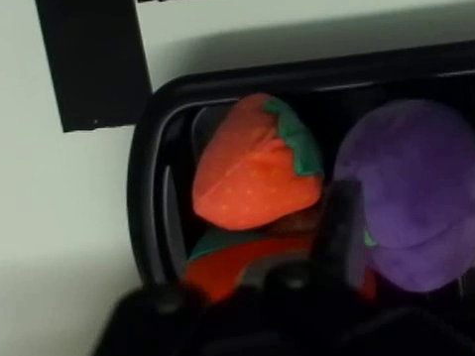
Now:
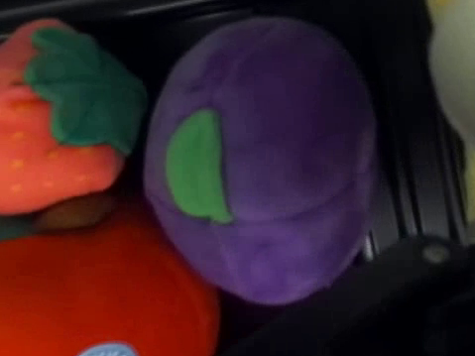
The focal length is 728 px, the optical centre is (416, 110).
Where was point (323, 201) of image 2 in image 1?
[440, 236]
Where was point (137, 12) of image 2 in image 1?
[312, 89]
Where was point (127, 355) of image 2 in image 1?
hidden
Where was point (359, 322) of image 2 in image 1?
on the gripper
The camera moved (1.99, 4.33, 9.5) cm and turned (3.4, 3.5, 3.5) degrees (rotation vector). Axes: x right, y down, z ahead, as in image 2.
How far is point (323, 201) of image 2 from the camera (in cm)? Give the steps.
Same point in image 1: (440, 236)
Lens distortion: small
With the camera's turn undone = (440, 236) rotated by (-3.4, -3.5, -3.5) degrees = (405, 281)
Shift in x = 405 - 323 = 82 px
Pixels from centre = 405 - 416 = -11 px
Depth = (focal length × move right - pixels from centre × move ahead) / shift = (728 × 1.99 - (-11) × 9.5) / 82 = (1448.72 - (-104.5)) / 82 = 1553.22 / 82 = 18.9 cm
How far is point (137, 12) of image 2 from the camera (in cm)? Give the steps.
Same point in image 1: (312, 89)
Lens distortion: small
With the camera's turn undone = (312, 89) rotated by (-3.4, -3.5, -3.5) degrees = (266, 140)
Shift in x = 266 - 137 = 129 px
Pixels from centre = 266 - 416 = -150 px
Depth = (focal length × move right - pixels from centre × move ahead) / shift = (728 × 1.99 - (-150) × 9.5) / 129 = (1448.72 - (-1425)) / 129 = 2873.72 / 129 = 22.3 cm
